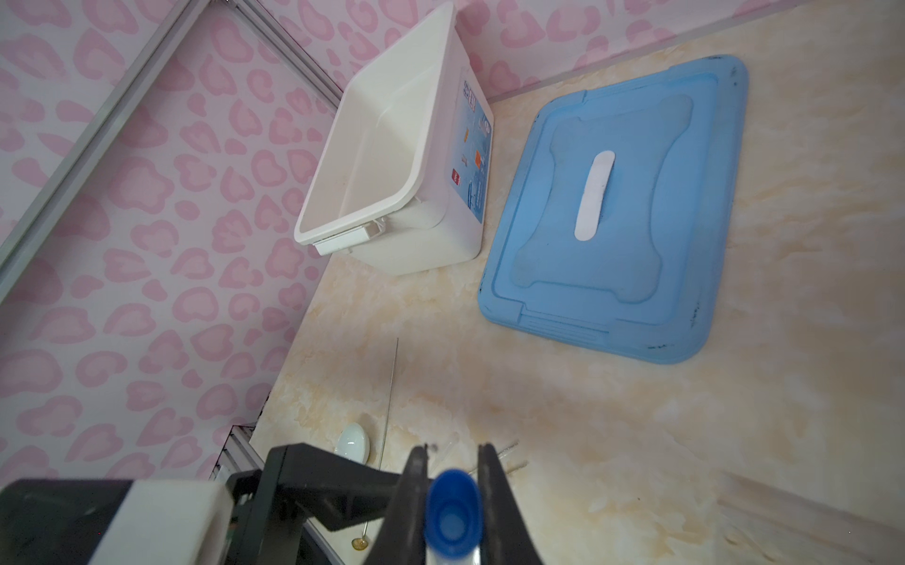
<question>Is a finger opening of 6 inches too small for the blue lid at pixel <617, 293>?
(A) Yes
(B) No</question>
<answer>A</answer>
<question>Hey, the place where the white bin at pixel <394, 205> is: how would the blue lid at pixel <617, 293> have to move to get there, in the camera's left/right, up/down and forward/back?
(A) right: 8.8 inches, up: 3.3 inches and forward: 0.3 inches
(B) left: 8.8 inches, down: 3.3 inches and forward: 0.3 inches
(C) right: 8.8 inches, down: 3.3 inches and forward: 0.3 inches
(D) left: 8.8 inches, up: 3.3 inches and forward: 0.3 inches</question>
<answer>D</answer>
